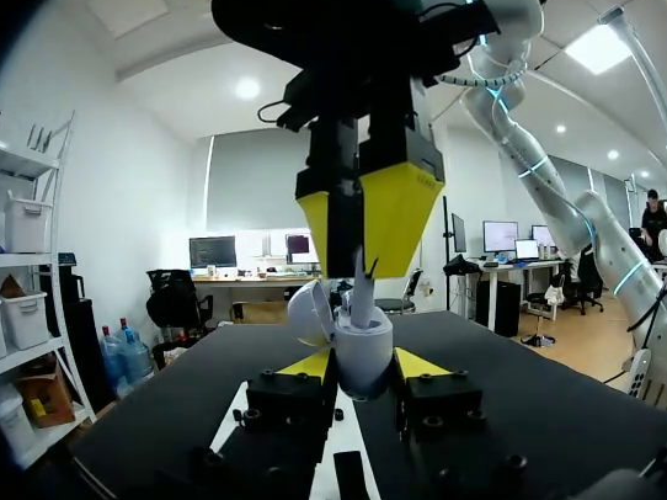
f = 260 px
(1) Is the case at column 366, row 349 nearer the camera than the spot at column 454, row 272, or is it the reverse? Answer in a sentence.
Solution: I'd say the case at column 366, row 349.
(2) Distance of the spot at column 241, row 145 from the lens? I need it in metres. Tell me briefly.
Solution: Approximately 2.91 m.
(3) Compare the depth of the spot at column 209, row 302 and the white earbud at column 358, row 288; which is closer to the camera? Answer in a sentence.
Solution: I'd say the white earbud at column 358, row 288.
